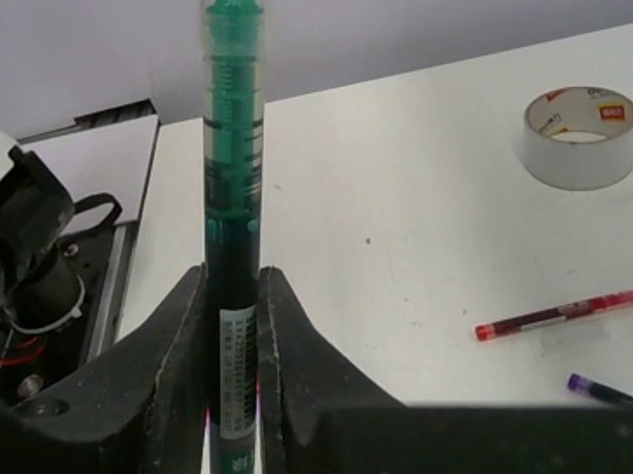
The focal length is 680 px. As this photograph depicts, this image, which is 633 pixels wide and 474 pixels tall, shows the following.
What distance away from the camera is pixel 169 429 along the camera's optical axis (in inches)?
3.08

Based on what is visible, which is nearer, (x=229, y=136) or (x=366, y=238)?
(x=229, y=136)

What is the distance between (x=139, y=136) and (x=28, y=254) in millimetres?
309

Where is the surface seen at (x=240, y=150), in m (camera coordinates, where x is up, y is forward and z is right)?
(0.014, 0.105, -0.012)

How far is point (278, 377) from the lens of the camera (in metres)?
0.088

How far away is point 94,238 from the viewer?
62.3cm

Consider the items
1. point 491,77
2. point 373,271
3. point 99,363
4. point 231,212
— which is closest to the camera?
point 99,363

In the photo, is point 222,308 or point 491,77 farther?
point 491,77

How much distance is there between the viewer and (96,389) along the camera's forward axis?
0.081 m

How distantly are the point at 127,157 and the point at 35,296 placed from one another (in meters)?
0.252

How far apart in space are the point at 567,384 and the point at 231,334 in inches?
14.05

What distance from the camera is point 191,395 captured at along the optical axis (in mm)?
100

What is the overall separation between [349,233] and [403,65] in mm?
295

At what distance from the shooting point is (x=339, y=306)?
1.686ft

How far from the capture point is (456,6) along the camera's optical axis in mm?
740

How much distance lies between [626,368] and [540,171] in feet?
0.615

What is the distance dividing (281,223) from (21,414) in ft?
1.744

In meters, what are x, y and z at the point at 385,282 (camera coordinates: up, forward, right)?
(-0.034, 0.524, 0.052)

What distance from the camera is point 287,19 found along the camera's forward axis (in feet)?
2.419

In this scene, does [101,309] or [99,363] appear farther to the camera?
[101,309]

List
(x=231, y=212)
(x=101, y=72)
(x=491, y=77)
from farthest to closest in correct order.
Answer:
(x=101, y=72) > (x=491, y=77) > (x=231, y=212)

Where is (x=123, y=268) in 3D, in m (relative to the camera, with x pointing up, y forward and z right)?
(-0.028, 0.595, -0.172)

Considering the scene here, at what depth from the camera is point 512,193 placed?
567 millimetres
